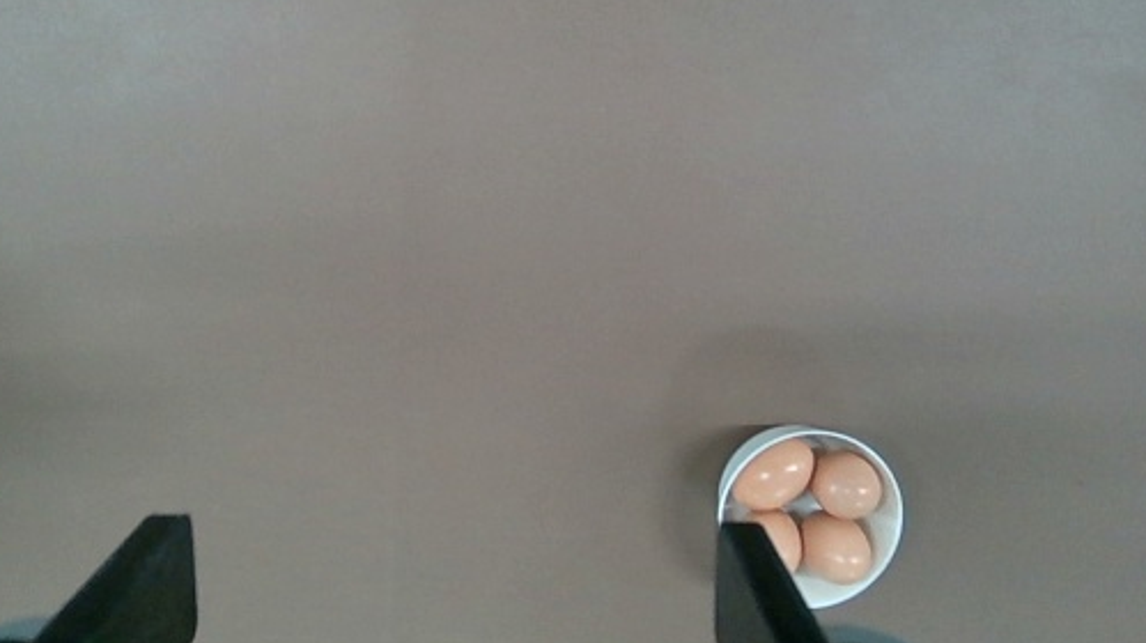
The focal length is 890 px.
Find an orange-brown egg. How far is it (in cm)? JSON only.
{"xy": [834, 545], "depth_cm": 56.3}
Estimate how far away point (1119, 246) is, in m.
0.593
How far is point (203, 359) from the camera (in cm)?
59.1
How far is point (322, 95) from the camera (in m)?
0.574
